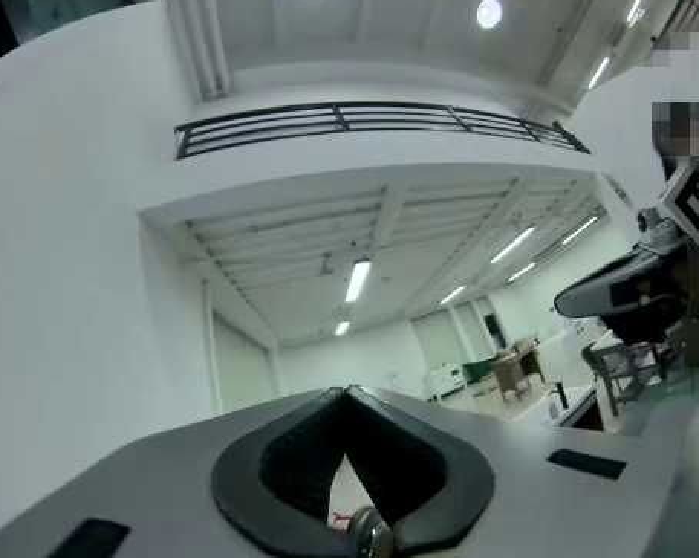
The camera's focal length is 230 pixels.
Prompt: How far does the surface at <514, 92> lie from the point of view of this shot (meters)? Just the number.
Response: 3.32

Prompt: Could you tell me how far apart the surface at <334, 118> and the surface at <514, 92> really are (meters)? Just the number.
Response: 4.30

Prompt: Find the distance between the surface at <334, 118> and the camera. Measure in meters. Just the number.
Response: 2.05

Prompt: Given 3m, is the surface at <167, 115> nearer the camera than that? Return a boolean.
Response: True

Prompt: Along the viewing direction, how far away is the surface at <441, 84> (meters)? Just the number.
Response: 3.12

Prompt: What's the camera depth reading for the surface at <152, 118> (meters)? Just the number.
Response: 1.29

Prompt: Tell me the distance from the viewpoint to the surface at <146, 269>. Measure in meters. Just the number.
Response: 1.20

Prompt: Say the depth of the surface at <412, 256>. Measure in meters. Just the number.
Response: 3.61

